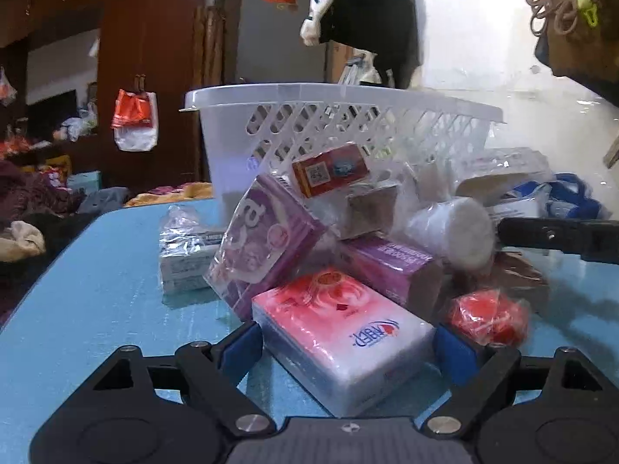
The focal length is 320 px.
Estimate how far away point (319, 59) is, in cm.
242.4
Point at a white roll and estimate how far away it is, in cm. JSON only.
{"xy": [456, 232], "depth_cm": 16.3}
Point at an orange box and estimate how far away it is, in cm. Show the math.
Position in the image: (329, 168)
Endpoints: (296, 182), (363, 158)
Size in the image = sqrt((363 - 296)**2 + (182 - 158)**2) = 71 px
Physical size ~ 4.0 cm
Depth = focal length * physical size / size in the image = 320 * 4.0 / 71 = 18.0 cm
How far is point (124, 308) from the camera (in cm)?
17.4
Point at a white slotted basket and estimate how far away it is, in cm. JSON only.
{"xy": [348, 120], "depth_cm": 22.2}
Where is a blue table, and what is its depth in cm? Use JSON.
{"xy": [96, 276], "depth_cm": 20.1}
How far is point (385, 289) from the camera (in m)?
0.159
